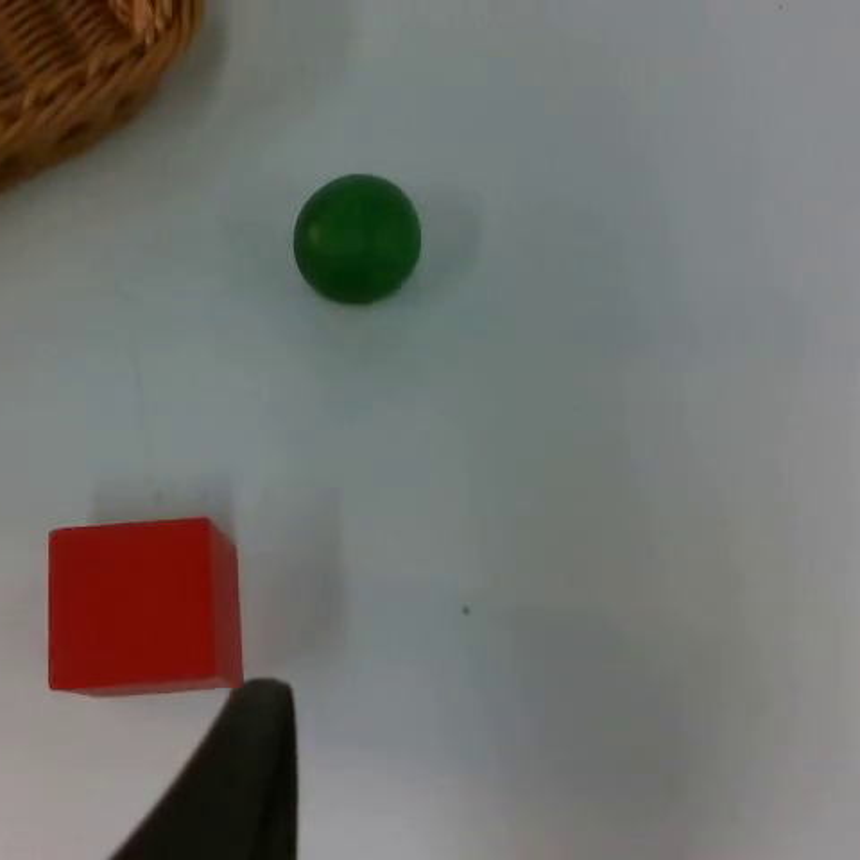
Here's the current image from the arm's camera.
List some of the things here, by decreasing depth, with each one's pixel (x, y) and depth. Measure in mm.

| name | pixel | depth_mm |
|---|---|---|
| green ball | [357, 239] | 357 |
| red cube | [138, 608] | 317 |

